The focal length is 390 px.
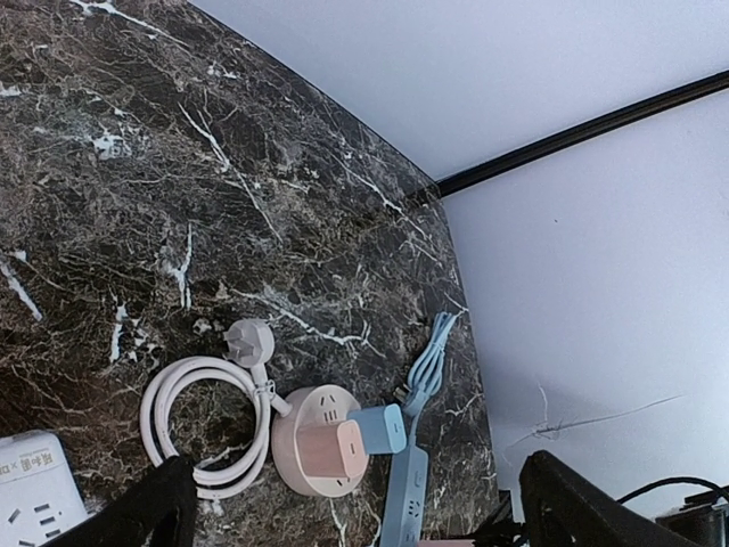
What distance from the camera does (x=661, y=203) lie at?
633mm

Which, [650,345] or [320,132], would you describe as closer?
[320,132]

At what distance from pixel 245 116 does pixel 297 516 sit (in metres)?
0.397

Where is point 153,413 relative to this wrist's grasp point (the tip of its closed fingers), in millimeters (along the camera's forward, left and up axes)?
(129, 134, -36)

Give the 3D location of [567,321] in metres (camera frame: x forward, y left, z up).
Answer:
(0.725, -0.441, -0.097)

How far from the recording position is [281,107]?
0.450 m

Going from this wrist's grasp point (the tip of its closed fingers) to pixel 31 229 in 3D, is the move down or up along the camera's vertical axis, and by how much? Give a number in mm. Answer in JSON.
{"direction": "up", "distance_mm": 83}

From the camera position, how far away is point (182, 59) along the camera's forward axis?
33.0cm

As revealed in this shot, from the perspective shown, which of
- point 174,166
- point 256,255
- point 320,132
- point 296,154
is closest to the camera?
point 174,166

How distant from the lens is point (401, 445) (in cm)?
31.8

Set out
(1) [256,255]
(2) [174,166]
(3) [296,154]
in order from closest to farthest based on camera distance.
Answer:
(2) [174,166], (1) [256,255], (3) [296,154]

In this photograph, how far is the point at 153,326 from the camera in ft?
0.804

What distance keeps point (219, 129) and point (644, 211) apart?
0.798 m

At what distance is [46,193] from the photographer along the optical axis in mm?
198

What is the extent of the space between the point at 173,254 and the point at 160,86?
0.165m

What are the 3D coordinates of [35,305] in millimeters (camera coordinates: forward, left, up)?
(179, 190, -18)

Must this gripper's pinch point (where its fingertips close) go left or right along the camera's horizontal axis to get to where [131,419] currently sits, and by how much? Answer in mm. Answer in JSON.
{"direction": "left", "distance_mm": 145}

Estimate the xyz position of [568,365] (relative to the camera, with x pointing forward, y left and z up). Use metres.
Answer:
(0.706, -0.439, -0.184)

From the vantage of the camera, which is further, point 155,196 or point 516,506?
point 516,506

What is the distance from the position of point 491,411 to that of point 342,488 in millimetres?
582

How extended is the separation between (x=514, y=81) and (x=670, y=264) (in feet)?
1.565

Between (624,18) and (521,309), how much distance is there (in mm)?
618

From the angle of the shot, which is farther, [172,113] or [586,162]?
[586,162]

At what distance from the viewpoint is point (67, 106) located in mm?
220

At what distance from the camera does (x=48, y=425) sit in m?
0.164

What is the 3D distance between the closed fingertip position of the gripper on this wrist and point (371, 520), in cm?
33.5

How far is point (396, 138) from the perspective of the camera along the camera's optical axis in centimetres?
74.2
